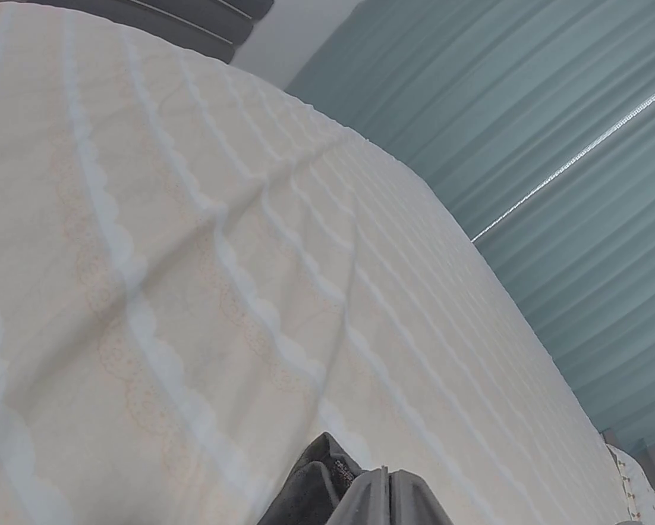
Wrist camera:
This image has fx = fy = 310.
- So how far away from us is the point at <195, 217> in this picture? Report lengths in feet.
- 0.7ft
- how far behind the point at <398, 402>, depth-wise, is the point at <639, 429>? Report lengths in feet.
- 2.4ft
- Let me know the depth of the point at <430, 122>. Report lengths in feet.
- 5.2ft
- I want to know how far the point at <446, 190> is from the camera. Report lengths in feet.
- 5.1ft
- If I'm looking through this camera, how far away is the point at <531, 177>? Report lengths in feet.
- 4.3ft
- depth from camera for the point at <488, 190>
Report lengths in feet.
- 4.7ft
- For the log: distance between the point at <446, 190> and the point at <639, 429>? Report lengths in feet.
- 5.7ft
